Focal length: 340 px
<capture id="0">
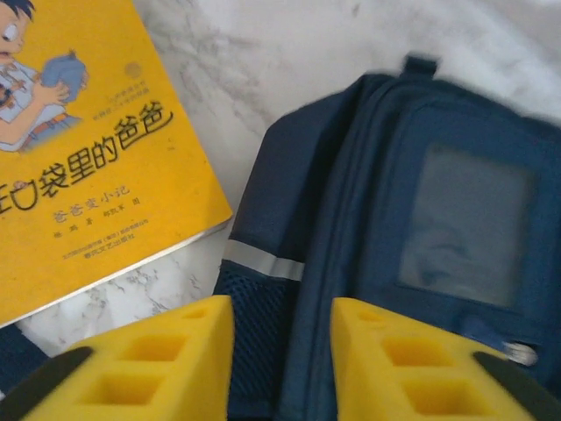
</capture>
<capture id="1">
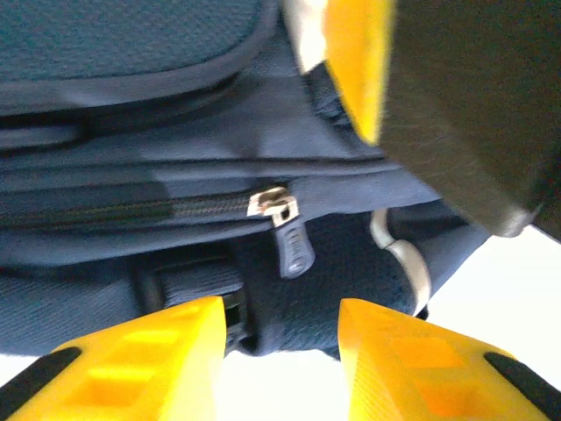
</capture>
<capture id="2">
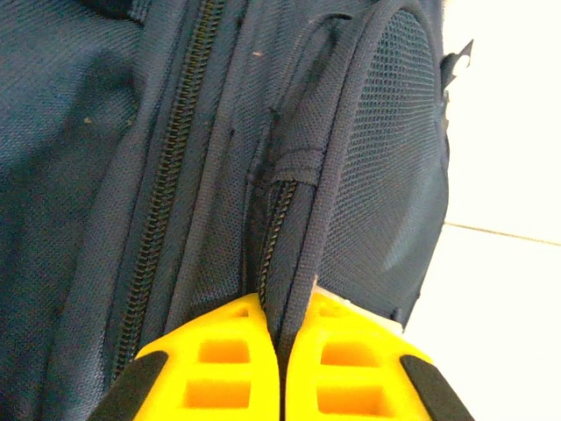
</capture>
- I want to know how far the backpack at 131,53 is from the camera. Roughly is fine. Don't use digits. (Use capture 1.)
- eight centimetres
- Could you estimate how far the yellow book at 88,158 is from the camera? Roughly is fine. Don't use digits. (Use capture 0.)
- nineteen centimetres
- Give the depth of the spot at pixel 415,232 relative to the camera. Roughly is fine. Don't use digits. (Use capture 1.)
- sixteen centimetres
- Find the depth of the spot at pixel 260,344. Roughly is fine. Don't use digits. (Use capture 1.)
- thirteen centimetres
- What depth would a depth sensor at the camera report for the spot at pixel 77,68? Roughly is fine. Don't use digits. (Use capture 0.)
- twenty centimetres
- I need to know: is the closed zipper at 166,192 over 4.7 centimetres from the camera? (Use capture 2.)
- yes
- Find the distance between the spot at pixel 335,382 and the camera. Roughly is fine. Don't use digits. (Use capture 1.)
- twenty-one centimetres
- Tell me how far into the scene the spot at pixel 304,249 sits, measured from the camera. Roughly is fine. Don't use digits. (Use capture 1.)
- thirteen centimetres
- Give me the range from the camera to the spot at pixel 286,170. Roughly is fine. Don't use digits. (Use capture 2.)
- eight centimetres
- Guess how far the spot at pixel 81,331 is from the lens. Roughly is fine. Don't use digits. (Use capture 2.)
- nine centimetres
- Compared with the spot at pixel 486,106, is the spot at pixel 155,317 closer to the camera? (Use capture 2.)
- yes
